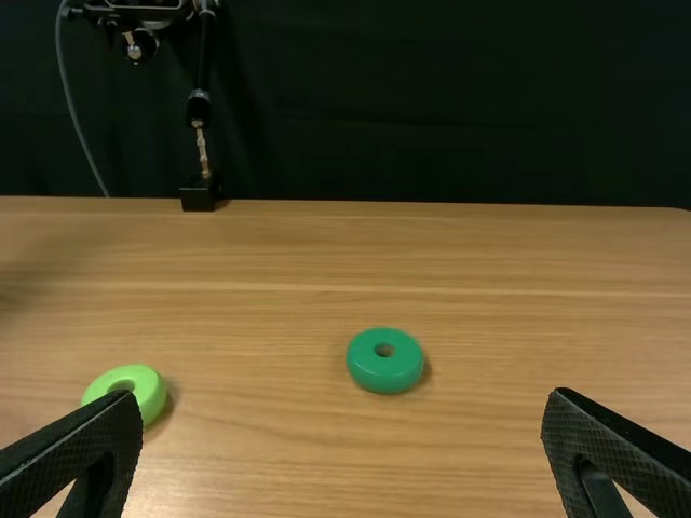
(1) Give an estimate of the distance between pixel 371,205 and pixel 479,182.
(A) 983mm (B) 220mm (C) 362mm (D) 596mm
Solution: B
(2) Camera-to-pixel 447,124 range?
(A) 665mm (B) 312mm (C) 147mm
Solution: A
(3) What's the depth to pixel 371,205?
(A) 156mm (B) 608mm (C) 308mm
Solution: B
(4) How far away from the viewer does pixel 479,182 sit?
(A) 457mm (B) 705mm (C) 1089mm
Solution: B
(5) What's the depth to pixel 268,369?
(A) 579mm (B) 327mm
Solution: B
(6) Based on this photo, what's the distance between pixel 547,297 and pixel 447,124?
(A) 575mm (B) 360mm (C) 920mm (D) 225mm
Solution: B
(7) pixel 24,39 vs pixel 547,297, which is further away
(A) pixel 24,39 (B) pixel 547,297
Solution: A
